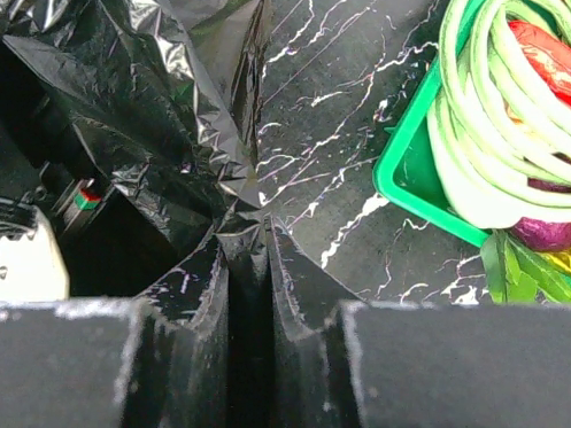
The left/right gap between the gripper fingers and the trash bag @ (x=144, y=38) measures 2 centimeters to the left.
